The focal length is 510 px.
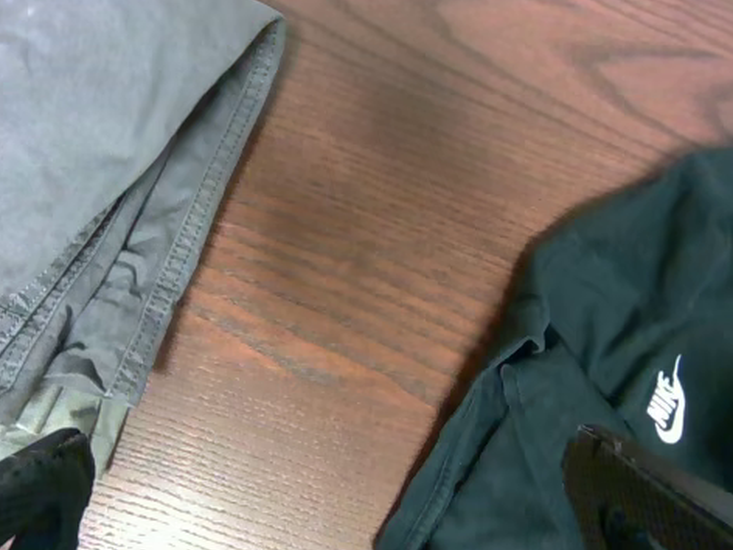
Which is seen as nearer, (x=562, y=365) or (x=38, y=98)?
(x=38, y=98)

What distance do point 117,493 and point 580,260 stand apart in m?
0.28

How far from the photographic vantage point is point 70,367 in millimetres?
215

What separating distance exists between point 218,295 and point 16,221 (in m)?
0.10

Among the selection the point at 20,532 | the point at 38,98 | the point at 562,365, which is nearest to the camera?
the point at 20,532

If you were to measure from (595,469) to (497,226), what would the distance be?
0.765 ft

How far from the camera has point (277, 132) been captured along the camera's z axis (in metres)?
0.29

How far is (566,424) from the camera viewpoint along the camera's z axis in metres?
0.28

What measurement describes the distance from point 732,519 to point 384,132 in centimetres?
26.8

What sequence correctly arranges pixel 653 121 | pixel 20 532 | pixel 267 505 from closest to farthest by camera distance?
pixel 20 532, pixel 267 505, pixel 653 121

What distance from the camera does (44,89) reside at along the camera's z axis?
0.21 meters

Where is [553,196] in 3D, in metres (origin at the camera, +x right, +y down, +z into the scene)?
(0.115, -0.048, 0.319)

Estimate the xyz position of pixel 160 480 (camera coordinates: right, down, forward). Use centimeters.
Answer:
(-10.5, 10.5, 24.9)

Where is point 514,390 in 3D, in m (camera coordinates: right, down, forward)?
(0.078, 0.062, 0.274)

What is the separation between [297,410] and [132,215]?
131 millimetres

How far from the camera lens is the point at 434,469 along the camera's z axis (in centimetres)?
26.7

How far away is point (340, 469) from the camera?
0.27 meters

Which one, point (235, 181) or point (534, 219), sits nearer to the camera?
point (235, 181)

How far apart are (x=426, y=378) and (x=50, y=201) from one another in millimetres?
206

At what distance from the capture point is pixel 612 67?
1.129ft

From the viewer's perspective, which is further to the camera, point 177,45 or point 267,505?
point 267,505

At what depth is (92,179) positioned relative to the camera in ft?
0.68

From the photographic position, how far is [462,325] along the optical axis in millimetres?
294
